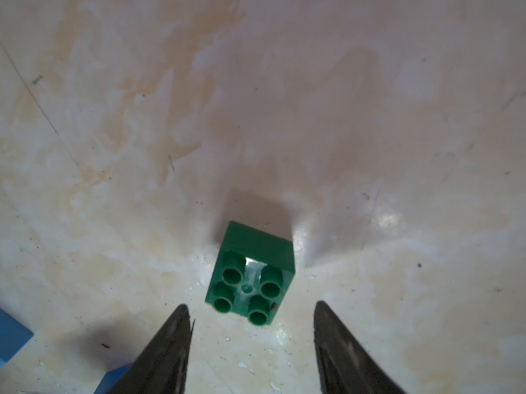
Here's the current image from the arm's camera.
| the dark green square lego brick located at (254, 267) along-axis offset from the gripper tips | 0.7 cm |
